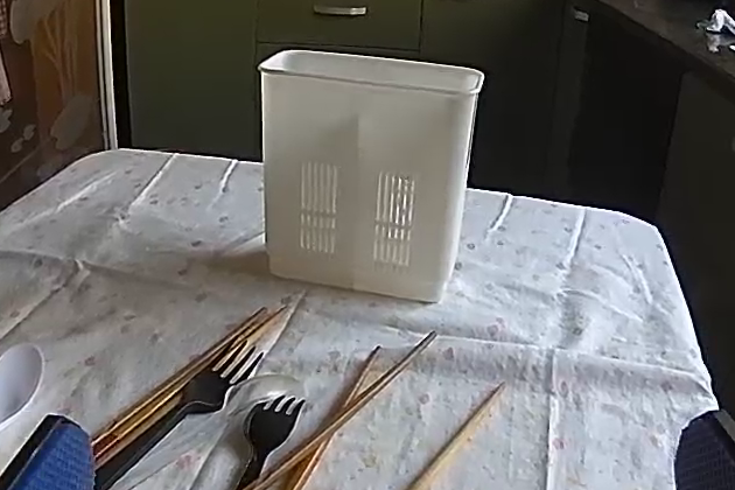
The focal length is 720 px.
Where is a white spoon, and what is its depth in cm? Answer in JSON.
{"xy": [4, 411], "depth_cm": 36.9}
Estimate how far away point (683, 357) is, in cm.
45.3
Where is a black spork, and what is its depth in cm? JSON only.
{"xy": [270, 429], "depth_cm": 37.3}
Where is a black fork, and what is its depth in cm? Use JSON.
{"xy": [196, 405], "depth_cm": 38.9}
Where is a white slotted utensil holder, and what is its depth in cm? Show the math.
Position in the image: (371, 172)
Edges: (262, 159), (466, 189)
Size in the image = √((466 − 262)² + (189 − 159)²) = 206 px
Physical size ≈ 14.0 cm
Depth = focal length × physical size ÷ size in the image = 720 × 14.0 ÷ 206 = 48.9 cm
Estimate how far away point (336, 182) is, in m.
0.48
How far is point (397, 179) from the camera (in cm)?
46.9
